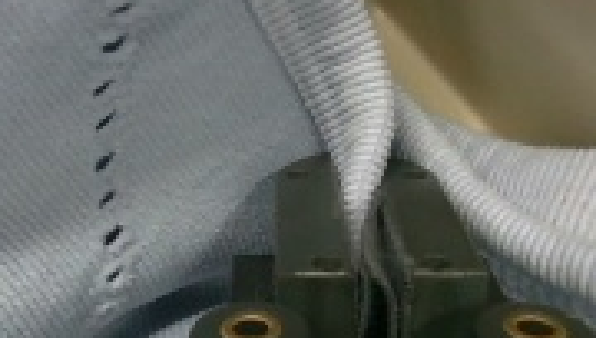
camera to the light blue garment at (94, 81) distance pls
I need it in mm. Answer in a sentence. The range from the camera to the light blue garment at (94, 81) is 106 mm.
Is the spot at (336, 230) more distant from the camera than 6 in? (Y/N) N
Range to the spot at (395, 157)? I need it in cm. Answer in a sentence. From the viewpoint of this photo, the spot at (395, 157) is 10.8 cm away.
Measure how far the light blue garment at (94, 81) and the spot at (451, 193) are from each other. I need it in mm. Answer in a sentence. Measured point to point, the light blue garment at (94, 81) and the spot at (451, 193) are 54 mm apart.
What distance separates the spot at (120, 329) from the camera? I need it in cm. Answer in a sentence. From the lens, the spot at (120, 329) is about 10.3 cm away.
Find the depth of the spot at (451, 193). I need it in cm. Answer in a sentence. The spot at (451, 193) appears at a camera distance of 10.2 cm.
